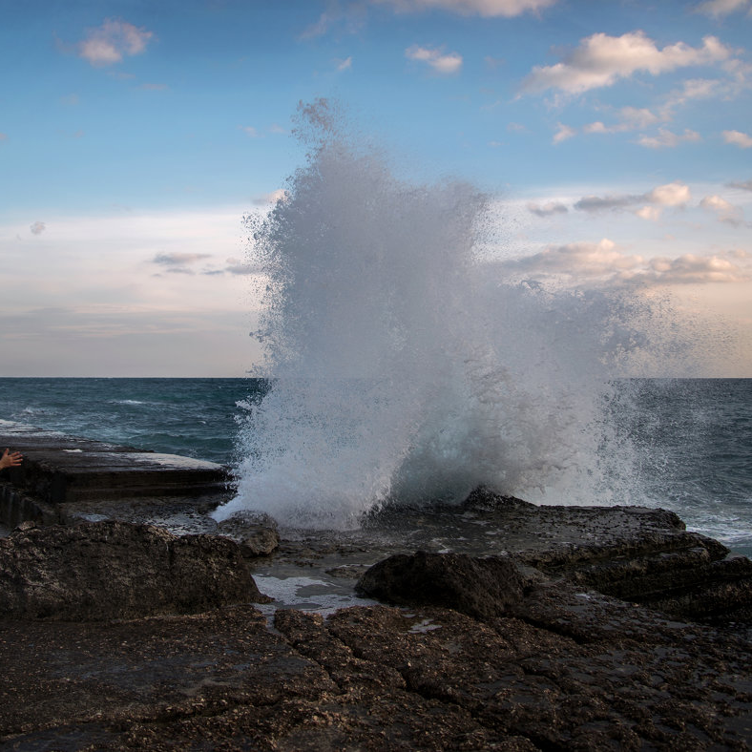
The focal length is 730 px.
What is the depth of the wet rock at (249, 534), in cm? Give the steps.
Endpoints: (219, 530), (277, 531)
Actual size ~ 35.8 cm
Size in pixels = sqrt((277 - 219)**2 + (531 - 530)**2) = 58 px
Distance from the camera = focal length * actual size / size in pixels = 730 * 35.8 / 58 = 450.6 cm
